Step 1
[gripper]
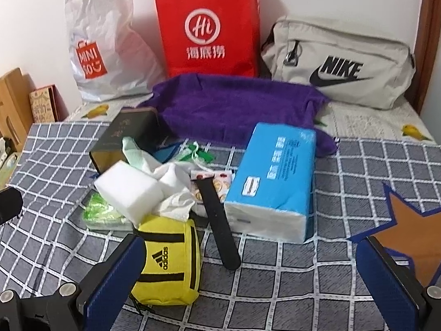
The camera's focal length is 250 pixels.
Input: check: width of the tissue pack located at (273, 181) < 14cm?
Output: yep
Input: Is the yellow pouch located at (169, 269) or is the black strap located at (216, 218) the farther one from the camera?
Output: the black strap
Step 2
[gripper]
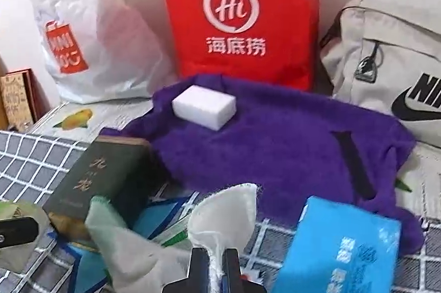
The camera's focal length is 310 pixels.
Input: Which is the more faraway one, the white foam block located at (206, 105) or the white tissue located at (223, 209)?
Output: the white foam block
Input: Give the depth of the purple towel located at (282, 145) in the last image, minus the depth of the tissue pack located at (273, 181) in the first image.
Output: 11.7cm
